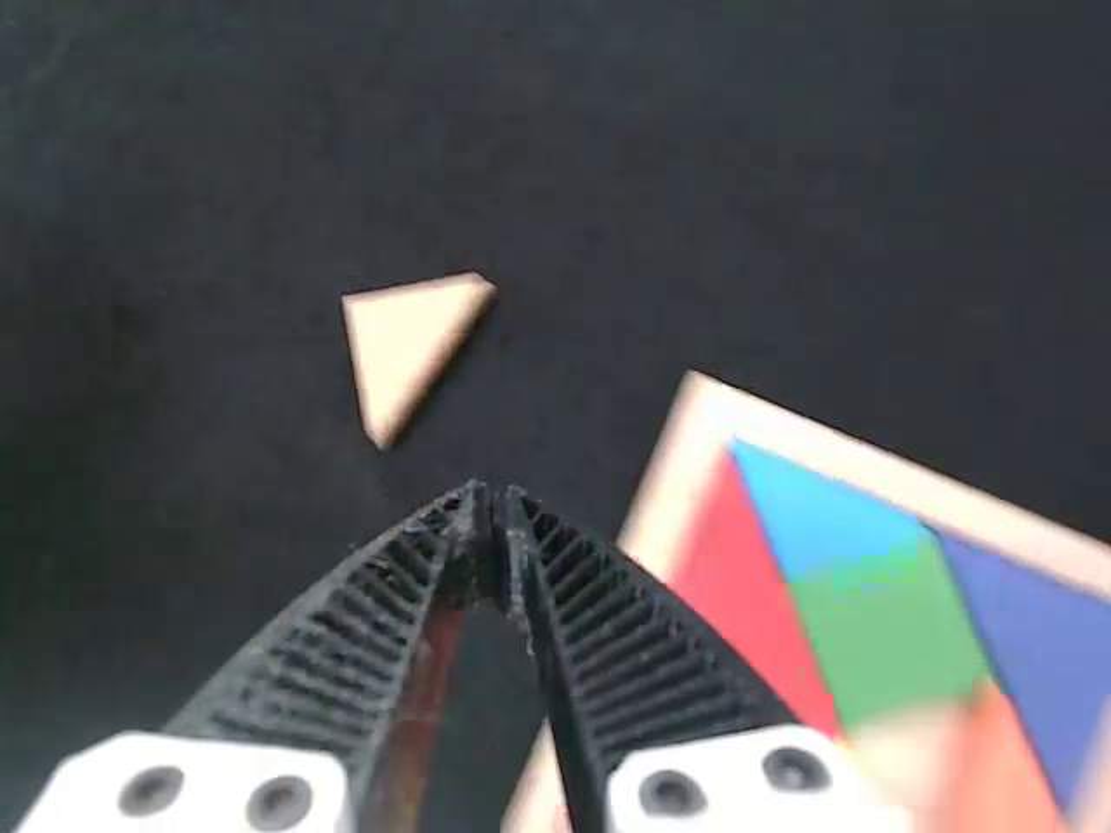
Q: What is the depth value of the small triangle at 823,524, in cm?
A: 18.4 centimetres
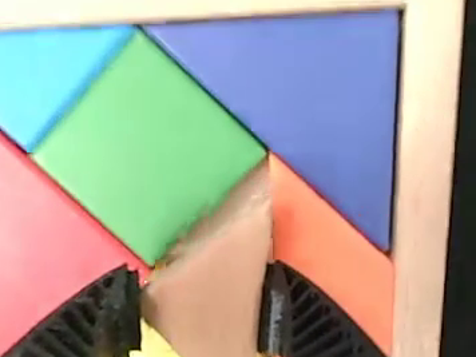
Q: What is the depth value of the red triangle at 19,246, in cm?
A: 14.0 centimetres
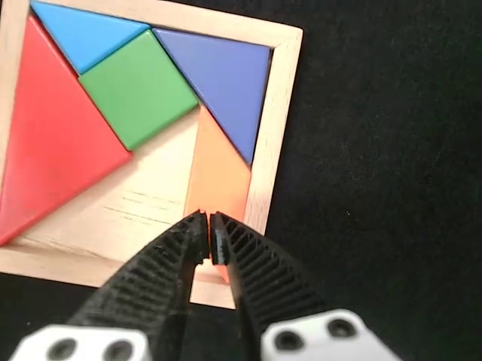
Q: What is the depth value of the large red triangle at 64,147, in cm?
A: 14.5 centimetres
